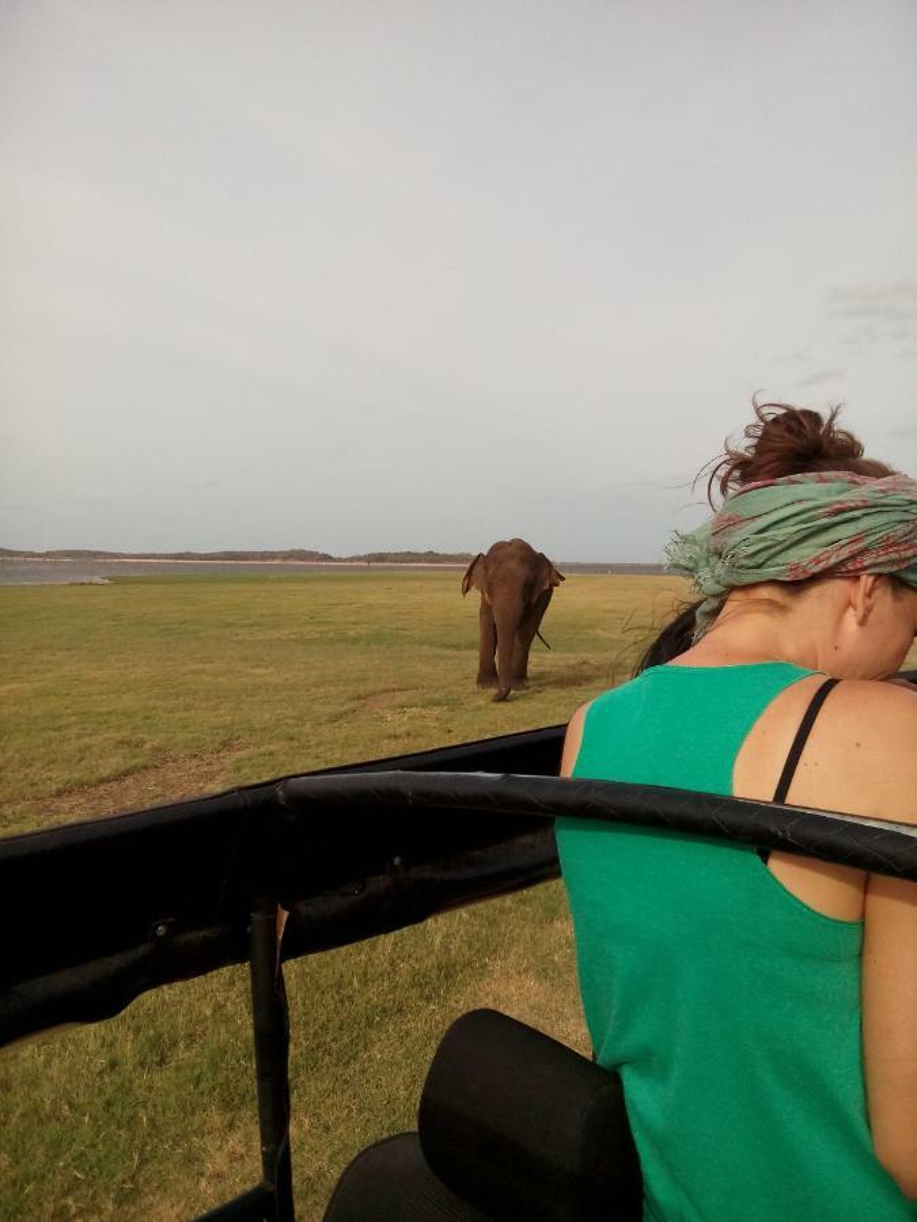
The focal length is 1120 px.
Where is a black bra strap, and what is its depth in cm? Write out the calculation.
Location: (799, 747)
Edge pixels: (758, 856), (826, 679)
Apparent size = √((826 - 758)² + (856 - 679)²) = 190 px
Real size ≈ 17.4 cm
Depth = focal length × real size / apparent size = 1120 × 17.4 / 190 = 102.6 cm
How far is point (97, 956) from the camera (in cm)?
131.7
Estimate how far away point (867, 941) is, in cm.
101.5
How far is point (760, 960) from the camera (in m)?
1.049
